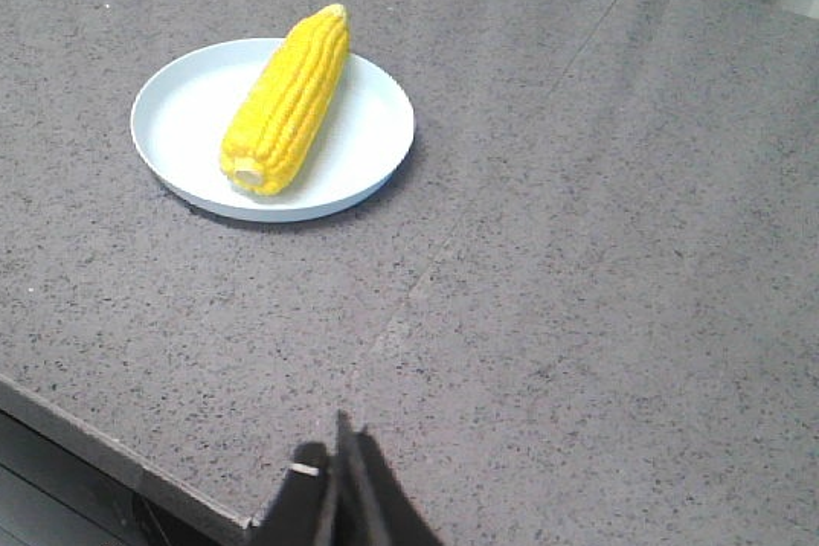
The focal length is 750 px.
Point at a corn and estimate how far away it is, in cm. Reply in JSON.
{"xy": [272, 133], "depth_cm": 43.9}
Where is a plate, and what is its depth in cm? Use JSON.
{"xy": [186, 104], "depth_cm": 51.9}
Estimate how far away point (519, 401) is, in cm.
37.7
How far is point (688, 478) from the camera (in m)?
0.354
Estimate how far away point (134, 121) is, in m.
0.480
